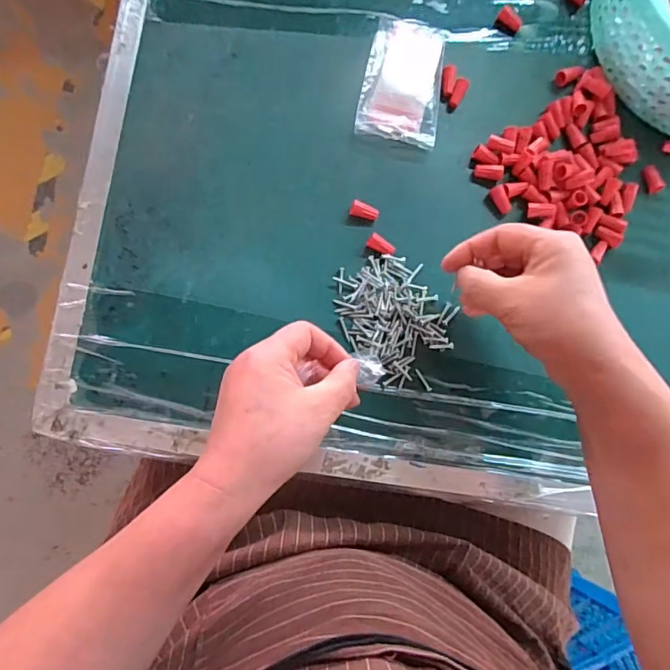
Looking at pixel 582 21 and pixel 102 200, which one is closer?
pixel 102 200

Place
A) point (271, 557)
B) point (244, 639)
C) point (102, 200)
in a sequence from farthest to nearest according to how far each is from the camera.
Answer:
point (102, 200) → point (271, 557) → point (244, 639)

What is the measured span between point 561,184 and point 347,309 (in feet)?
0.69

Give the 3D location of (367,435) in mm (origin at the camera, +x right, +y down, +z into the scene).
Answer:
(26, 80, 387)

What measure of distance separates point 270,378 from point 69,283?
0.661ft

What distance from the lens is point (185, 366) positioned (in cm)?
38.2

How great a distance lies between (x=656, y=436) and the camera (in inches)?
10.63

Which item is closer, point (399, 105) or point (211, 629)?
point (211, 629)

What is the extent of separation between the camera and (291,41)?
44.0 cm

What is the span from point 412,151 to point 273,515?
0.32 metres

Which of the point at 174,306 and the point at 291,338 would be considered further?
the point at 174,306

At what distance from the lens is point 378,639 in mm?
273

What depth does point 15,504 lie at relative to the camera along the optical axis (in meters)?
1.04

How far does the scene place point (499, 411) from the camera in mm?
399

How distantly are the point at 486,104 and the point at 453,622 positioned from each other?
41.2cm

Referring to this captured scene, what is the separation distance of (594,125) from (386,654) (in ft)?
1.47

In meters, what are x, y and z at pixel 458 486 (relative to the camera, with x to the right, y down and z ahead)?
(0.098, 0.121, 0.390)

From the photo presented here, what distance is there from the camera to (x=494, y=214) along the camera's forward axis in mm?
431

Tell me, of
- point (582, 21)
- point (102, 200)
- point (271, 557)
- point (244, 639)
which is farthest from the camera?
point (582, 21)

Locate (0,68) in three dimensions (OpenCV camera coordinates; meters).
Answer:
(-0.773, -0.612, 1.191)

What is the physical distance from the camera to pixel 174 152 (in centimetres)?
41.1

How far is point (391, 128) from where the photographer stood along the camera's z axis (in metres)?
0.42

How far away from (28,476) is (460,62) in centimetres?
111.3
